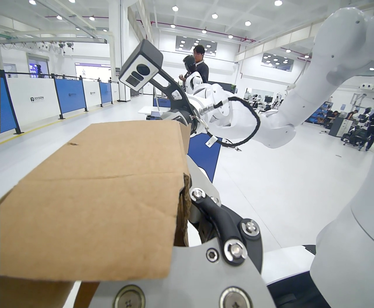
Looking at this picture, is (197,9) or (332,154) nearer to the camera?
(332,154)

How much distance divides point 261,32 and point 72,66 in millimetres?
8486

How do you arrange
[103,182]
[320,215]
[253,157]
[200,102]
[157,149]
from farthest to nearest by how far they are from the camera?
[253,157] > [320,215] > [200,102] > [157,149] > [103,182]

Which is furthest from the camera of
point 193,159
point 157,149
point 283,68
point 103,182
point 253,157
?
point 283,68

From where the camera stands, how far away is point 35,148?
2.025 m

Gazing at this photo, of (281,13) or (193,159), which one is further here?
(281,13)

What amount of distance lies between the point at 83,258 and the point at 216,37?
8727mm

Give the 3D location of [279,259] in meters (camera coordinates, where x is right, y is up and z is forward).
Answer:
(0.465, -0.484, 0.624)

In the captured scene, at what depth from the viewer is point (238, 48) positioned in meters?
6.481

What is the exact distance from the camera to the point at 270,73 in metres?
6.336

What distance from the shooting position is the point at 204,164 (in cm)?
128.7

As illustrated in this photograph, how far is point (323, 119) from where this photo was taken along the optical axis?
566.5 centimetres

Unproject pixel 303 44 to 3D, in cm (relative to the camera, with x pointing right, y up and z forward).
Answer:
(538.4, 504.0, 559.0)

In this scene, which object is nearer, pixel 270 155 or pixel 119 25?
pixel 270 155

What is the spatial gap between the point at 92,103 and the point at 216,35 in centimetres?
648.3

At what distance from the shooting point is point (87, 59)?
5.532 meters

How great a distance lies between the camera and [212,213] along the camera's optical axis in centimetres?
7.5

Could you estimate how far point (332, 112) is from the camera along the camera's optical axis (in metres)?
5.346

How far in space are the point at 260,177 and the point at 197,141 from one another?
1.472 meters

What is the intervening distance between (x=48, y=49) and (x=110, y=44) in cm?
263.0

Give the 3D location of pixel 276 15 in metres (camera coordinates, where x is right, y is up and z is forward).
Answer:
(3.774, 5.683, 4.967)

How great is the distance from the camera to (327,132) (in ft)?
16.789

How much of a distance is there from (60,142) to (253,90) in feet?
24.955
